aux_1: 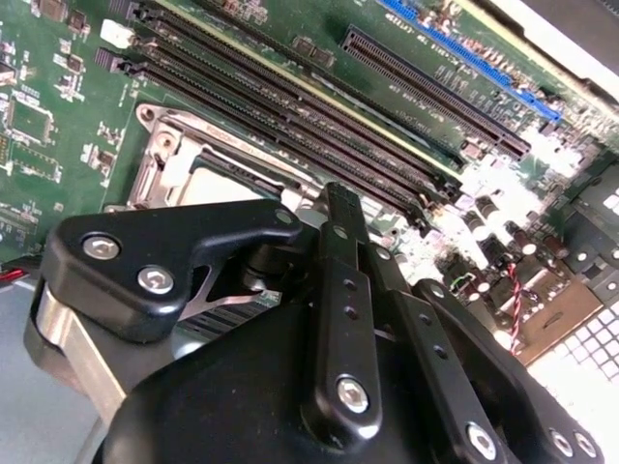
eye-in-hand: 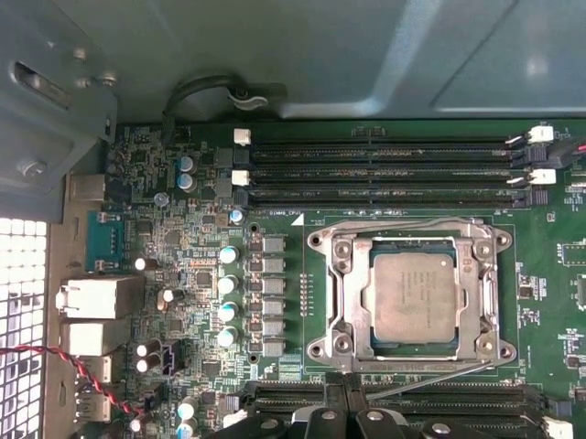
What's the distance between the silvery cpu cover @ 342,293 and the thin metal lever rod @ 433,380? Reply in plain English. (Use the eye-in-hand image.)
They're about 6.2 cm apart.
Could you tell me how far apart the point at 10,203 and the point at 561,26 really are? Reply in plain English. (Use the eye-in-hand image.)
Somewhere around 19.9 cm.
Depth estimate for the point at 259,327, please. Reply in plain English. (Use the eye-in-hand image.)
Somewhere near 18.3 cm.
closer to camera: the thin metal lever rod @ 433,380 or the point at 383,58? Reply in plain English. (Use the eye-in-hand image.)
The point at 383,58 is nearer.
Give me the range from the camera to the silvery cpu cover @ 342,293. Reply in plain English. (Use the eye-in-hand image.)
The depth is 17.8 cm.
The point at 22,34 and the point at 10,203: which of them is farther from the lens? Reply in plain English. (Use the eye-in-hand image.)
The point at 10,203, by depth.
